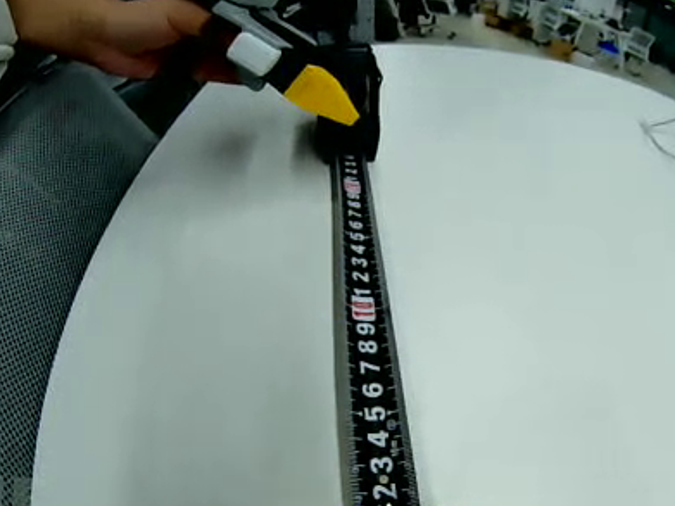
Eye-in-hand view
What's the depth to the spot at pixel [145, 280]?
It's about 20.7 cm away.

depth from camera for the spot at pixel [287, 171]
About 26.5 cm.

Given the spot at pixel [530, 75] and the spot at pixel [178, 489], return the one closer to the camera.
I'd say the spot at pixel [178, 489].

